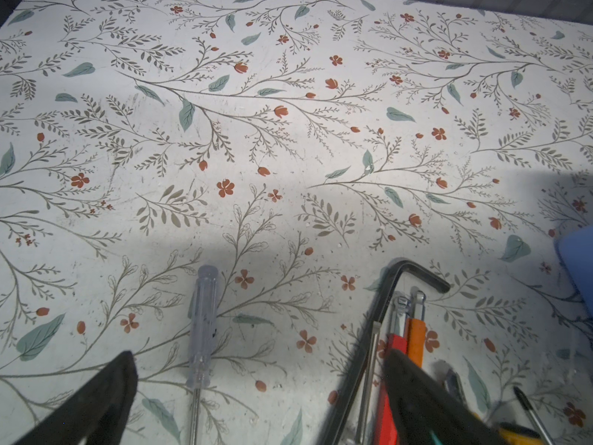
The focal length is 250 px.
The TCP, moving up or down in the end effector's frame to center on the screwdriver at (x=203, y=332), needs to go 5.0 cm down.
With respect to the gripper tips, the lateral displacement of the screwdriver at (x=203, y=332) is 3.6 cm to the left.
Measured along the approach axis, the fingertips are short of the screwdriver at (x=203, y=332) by 5.9 cm.
